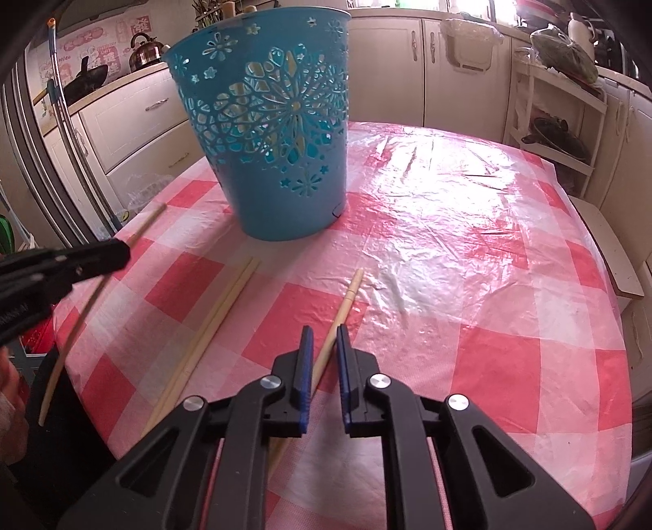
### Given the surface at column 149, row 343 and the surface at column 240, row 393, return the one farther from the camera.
surface at column 149, row 343

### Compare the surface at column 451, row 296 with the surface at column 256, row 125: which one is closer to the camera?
surface at column 256, row 125

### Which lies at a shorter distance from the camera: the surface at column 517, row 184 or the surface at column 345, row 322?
surface at column 345, row 322

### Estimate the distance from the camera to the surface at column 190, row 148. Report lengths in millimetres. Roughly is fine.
1068

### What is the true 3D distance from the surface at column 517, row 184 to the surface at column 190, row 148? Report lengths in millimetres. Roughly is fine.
1389

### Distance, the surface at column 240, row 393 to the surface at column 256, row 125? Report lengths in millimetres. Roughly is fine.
127

